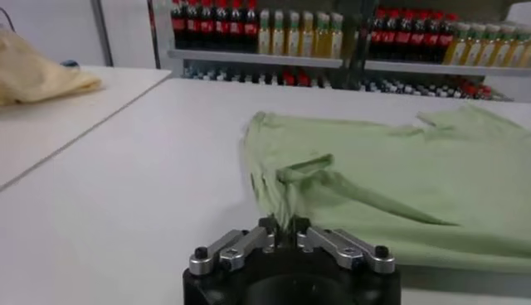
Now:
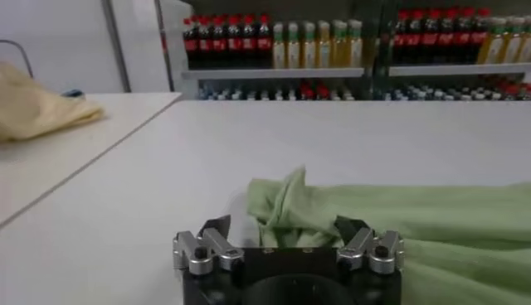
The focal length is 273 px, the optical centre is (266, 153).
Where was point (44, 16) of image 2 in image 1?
out of view
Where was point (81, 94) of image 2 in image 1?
[77, 64]
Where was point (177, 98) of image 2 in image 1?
[168, 75]
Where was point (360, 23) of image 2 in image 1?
[341, 17]
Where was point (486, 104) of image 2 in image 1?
[434, 98]
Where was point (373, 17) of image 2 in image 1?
[354, 13]
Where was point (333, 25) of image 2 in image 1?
[317, 16]
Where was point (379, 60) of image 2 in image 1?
[357, 53]
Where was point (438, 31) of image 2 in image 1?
[411, 31]
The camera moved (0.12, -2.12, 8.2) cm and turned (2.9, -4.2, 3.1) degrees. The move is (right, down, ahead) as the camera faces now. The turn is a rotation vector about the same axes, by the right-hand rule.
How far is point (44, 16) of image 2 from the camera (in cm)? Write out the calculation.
Match in image 1: out of view, so can't triangulate
Estimated depth: about 187.4 cm
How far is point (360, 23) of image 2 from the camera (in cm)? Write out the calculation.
Match in image 1: (341, 17)
Lens distortion: small
Corrected for the turn = (341, 17) rotated by (-2.9, 4.2, -3.1) degrees = (354, 27)
Parallax in x = 354 - 360 = -6 px, too small to triangulate
Estimated depth: about 123.3 cm
